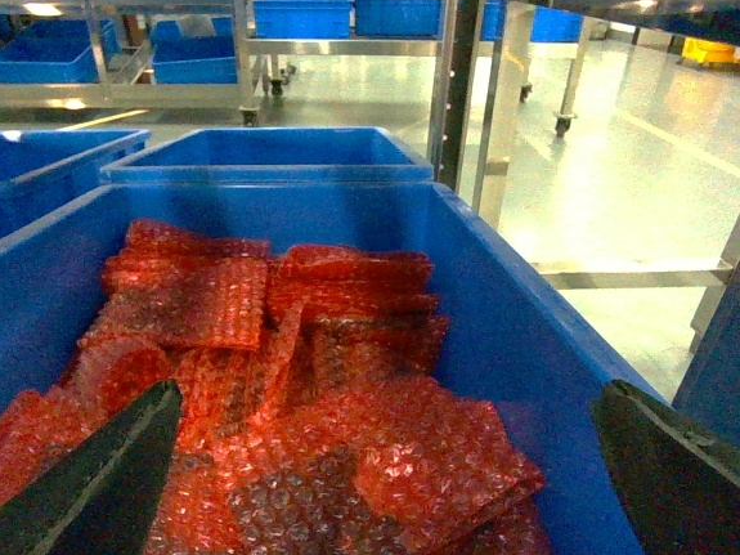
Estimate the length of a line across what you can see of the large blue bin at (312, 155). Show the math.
Actual span: about 35.1 cm
Edge pixels: (133, 155), (418, 155)
Span in pixels = 418 - 133 = 285 px
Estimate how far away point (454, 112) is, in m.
0.77
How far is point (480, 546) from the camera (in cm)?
22.7
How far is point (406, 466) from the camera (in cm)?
24.5
